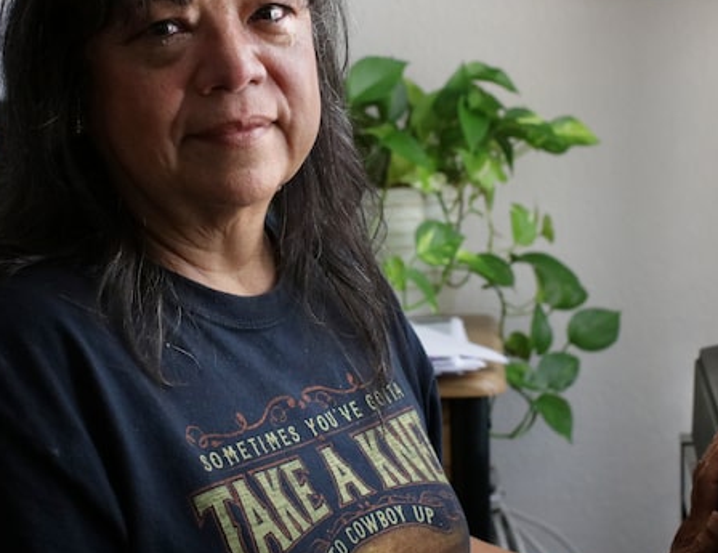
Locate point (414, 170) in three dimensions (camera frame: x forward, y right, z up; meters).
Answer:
(1.77, 0.07, 0.13)

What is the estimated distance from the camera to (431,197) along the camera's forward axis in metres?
1.89

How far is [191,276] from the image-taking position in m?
1.07

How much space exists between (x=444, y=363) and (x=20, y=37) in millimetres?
639

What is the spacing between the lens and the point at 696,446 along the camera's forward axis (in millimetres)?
1308

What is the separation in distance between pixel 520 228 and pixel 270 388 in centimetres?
86

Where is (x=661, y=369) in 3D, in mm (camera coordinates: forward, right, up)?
(1989, 416, -128)

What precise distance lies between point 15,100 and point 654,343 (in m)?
1.15

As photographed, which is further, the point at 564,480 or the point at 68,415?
the point at 564,480

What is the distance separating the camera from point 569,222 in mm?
1974

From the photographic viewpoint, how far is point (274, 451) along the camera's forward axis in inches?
39.6

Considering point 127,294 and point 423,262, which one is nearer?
point 127,294

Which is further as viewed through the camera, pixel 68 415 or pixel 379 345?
pixel 379 345

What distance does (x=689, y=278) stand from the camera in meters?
1.96

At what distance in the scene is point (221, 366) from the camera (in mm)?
1022

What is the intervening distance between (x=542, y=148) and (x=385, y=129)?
0.20m

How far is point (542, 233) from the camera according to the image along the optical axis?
189cm

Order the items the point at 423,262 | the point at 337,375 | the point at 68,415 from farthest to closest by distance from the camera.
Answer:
the point at 423,262
the point at 337,375
the point at 68,415

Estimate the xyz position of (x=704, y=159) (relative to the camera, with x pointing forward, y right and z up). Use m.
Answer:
(1.94, 0.47, 0.16)

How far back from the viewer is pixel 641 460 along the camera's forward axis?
2012 millimetres

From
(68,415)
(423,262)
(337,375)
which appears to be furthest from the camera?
(423,262)

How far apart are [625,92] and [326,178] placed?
2.75ft

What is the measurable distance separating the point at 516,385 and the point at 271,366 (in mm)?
826
